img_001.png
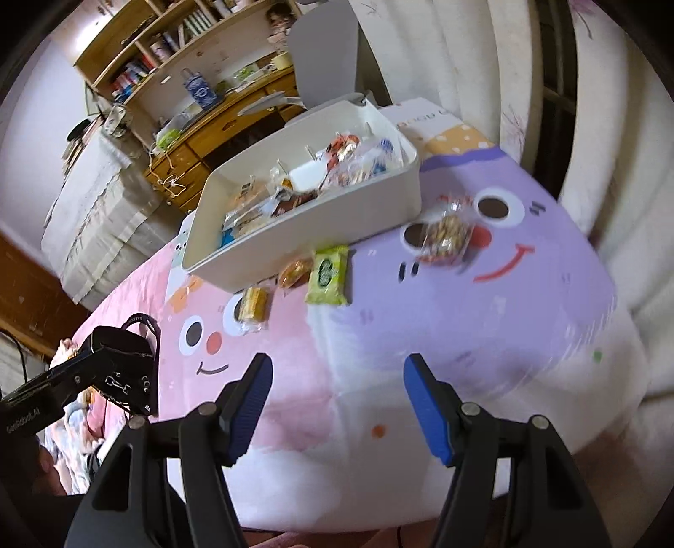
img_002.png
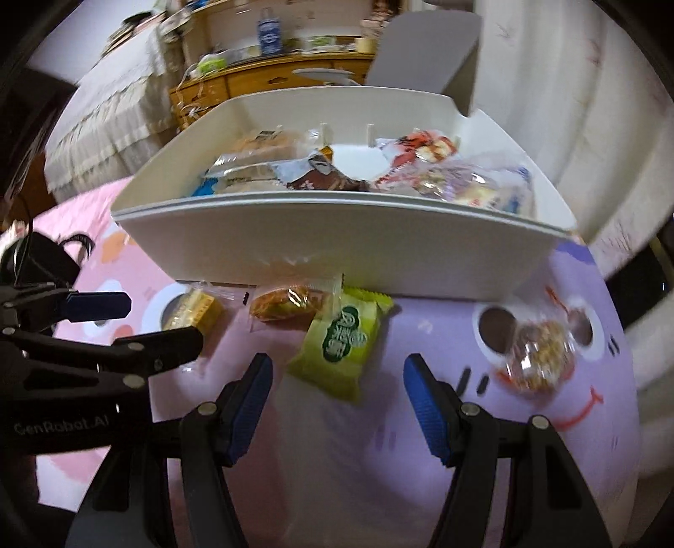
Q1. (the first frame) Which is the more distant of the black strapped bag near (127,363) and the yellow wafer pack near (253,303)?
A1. the black strapped bag

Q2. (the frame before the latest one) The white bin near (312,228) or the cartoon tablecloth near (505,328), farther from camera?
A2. the white bin

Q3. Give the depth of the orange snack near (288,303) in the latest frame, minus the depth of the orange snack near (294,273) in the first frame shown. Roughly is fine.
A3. -142mm

